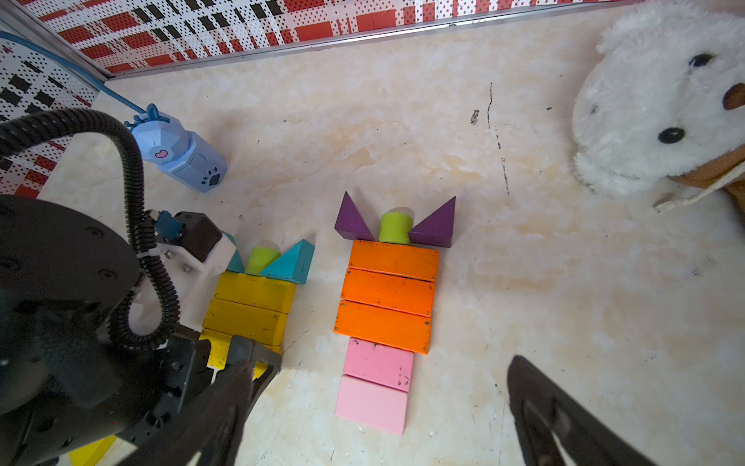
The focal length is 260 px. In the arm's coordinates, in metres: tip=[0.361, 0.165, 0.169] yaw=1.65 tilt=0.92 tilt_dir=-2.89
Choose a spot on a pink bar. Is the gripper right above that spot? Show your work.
Pink bar: pixel (376, 363)
Where the gripper would land: (411, 370)
Error right in the picture: about -0.030 m
Error up in the picture: about 0.004 m
Picture right, in the arm's axes = (cos(yaw), sin(yaw)) = (cos(1.65), sin(1.65)) = (-0.079, 0.997)
Picture up, in the arm's axes = (-sin(yaw), cos(yaw)) = (-0.997, -0.079)
Move = error right * picture right + error up * picture up = -0.030 * (-0.079, 0.997) + 0.004 * (-0.997, -0.079) = (-0.002, -0.030) m
Target = tip + move = (0.361, 0.165) + (-0.002, -0.030) = (0.359, 0.135) m
Length of the move = sqrt((-0.002)^2 + (-0.030)^2) = 0.030 m
Lined up (within 0.02 m)? 0.030 >= 0.02, so no
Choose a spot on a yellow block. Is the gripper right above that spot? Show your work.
Yellow block: pixel (260, 292)
Where the gripper would land: (411, 370)
Error right in the picture: about -0.158 m
Error up in the picture: about 0.067 m
Picture right, in the arm's axes = (cos(yaw), sin(yaw)) = (cos(1.65), sin(1.65)) = (-0.079, 0.997)
Picture up, in the arm's axes = (-sin(yaw), cos(yaw)) = (-0.997, -0.079)
Move = error right * picture right + error up * picture up = -0.158 * (-0.079, 0.997) + 0.067 * (-0.997, -0.079) = (-0.054, -0.163) m
Target = tip + move = (0.361, 0.165) + (-0.054, -0.163) = (0.307, 0.002) m
Length of the move = sqrt((-0.054)^2 + (-0.163)^2) = 0.172 m
Lined up (within 0.02 m)? 0.172 >= 0.02, so no
